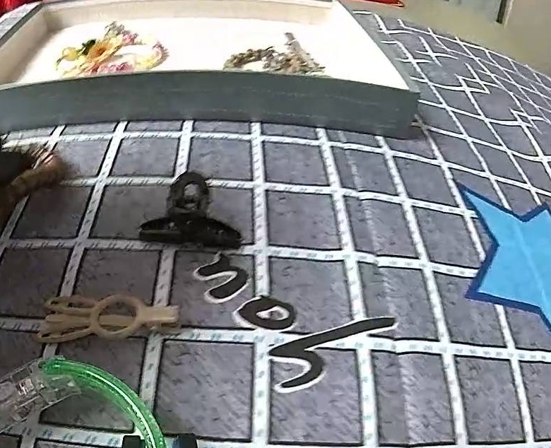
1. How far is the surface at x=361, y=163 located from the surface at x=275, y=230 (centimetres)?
Roughly 8.0cm.
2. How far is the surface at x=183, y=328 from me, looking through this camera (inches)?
Roughly 6.1in.
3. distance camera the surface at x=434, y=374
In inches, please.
Roughly 6.2in.
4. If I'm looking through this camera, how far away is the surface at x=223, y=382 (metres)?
Roughly 0.142m.
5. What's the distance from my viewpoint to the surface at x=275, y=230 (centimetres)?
Roughly 19.7cm.
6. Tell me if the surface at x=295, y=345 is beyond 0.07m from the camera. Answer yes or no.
Yes.
